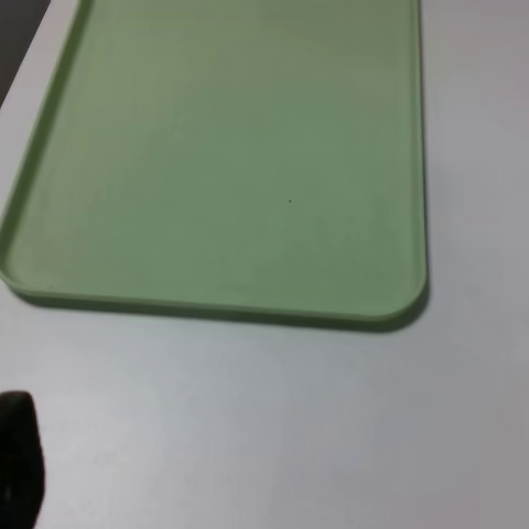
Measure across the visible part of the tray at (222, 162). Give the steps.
True size ≈ 26.6 cm
Edges: (23, 160), (421, 160)
Size in pixels = 421 - 23 = 398 px
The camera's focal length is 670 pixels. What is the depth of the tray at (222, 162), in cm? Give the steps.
Distance = focal length × true size / size in pixels = 670 × 26.6 / 398 = 44.8 cm
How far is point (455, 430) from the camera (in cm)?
35.8
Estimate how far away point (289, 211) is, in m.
0.435
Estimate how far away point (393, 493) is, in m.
0.341
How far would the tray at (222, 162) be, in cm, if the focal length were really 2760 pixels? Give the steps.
Distance = focal length × true size / size in pixels = 2760 × 26.6 / 398 = 184.5 cm
